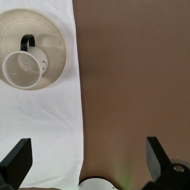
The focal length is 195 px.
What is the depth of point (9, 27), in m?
0.52
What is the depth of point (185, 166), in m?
0.10
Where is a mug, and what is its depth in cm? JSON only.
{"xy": [24, 69], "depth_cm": 56.0}
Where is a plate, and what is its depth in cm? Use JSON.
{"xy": [3, 31], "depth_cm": 52.5}
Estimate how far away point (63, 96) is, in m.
0.59
